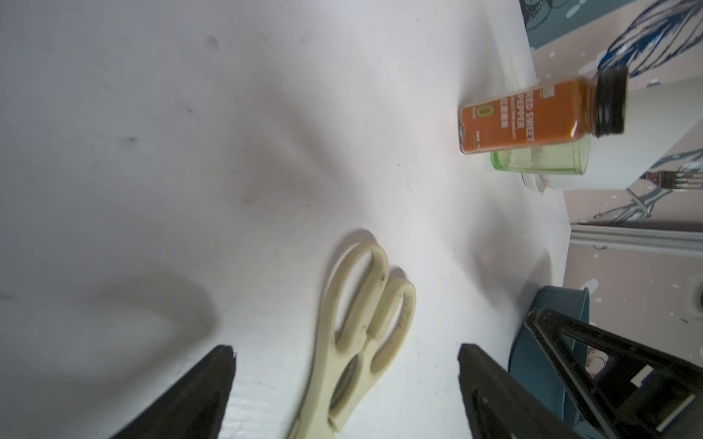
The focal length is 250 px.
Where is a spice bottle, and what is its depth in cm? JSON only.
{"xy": [575, 108], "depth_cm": 17.5}
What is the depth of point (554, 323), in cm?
20.5
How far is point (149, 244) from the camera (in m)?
0.090
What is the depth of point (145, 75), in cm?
8.6
